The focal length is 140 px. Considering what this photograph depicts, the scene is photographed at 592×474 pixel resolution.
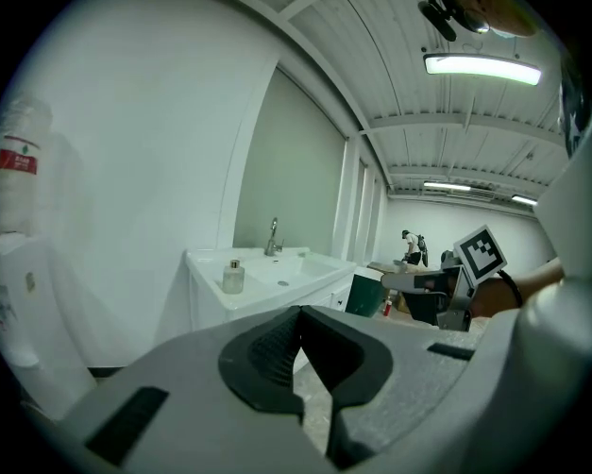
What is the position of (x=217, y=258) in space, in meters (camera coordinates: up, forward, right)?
(-0.112, 0.696, -0.415)

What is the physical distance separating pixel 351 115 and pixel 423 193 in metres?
3.721

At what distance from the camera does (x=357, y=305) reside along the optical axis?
1397 mm

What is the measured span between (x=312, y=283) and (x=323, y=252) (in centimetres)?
143.3

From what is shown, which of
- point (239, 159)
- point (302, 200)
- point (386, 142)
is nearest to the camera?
point (239, 159)

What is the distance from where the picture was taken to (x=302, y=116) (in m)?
1.253

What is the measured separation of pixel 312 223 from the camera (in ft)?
5.462

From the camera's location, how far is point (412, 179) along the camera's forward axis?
11.253ft

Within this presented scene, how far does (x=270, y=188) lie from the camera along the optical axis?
1.128 m

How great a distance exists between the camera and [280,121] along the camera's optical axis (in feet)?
3.502

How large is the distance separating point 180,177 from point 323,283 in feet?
2.804

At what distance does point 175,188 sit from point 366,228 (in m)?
3.138

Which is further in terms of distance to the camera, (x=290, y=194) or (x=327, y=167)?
(x=327, y=167)

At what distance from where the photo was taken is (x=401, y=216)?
13.207 ft

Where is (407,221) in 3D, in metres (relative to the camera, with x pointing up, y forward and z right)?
(0.510, 3.922, 3.609)

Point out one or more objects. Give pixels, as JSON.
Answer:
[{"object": "strip light", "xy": [482, 69]}]

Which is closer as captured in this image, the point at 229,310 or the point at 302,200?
the point at 229,310

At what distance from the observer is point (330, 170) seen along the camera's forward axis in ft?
5.964
